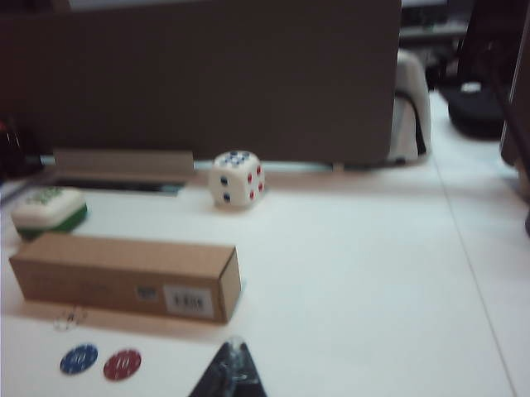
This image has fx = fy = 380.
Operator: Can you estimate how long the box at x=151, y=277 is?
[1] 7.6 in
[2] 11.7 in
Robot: [2] 11.7 in
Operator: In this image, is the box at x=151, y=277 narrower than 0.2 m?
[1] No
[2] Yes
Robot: [2] Yes
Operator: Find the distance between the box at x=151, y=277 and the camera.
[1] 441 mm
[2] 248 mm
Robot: [1] 441 mm
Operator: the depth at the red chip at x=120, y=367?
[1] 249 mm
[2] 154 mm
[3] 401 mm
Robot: [3] 401 mm
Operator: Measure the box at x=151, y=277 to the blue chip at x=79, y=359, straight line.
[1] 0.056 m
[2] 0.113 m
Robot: [2] 0.113 m
